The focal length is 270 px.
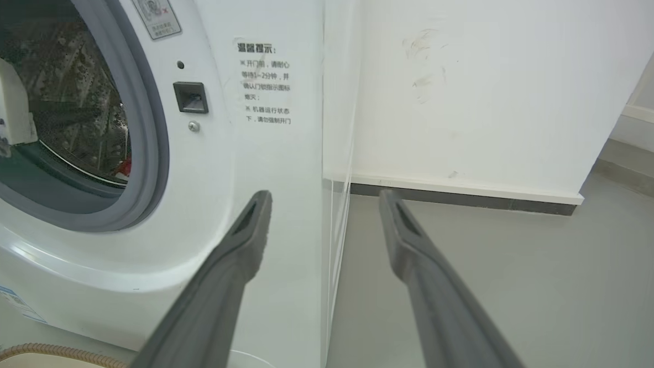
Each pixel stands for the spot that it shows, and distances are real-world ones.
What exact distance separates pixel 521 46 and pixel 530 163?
0.318 m

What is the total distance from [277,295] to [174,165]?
162 millimetres

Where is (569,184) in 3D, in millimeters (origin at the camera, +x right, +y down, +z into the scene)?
(700, 2, 775)

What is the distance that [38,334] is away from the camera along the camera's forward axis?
1.618ft

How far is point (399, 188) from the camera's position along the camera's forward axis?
0.875 m

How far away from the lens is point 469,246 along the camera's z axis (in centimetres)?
72.7

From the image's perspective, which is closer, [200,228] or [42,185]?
[200,228]

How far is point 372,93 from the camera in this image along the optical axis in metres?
0.754

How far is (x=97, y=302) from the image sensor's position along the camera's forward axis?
36.9cm

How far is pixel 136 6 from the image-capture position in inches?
6.52

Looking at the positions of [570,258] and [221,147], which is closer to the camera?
[221,147]

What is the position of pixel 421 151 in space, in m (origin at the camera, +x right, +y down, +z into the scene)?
(0.279, -0.097, 0.809)

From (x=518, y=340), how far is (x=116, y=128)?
0.948 m

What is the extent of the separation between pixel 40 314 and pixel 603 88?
1.308 metres

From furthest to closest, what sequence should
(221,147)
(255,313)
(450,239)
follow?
(450,239) > (255,313) > (221,147)

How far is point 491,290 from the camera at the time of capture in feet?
2.010

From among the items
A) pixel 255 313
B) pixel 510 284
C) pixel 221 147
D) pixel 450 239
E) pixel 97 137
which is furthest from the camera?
pixel 450 239

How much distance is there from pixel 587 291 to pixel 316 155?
786mm

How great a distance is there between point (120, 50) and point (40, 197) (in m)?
0.273

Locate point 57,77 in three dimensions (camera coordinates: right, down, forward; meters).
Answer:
(-0.535, -0.211, 0.501)

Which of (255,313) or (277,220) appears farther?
(255,313)

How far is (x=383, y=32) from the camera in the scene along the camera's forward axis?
0.672 metres

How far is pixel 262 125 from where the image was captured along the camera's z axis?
0.574 ft
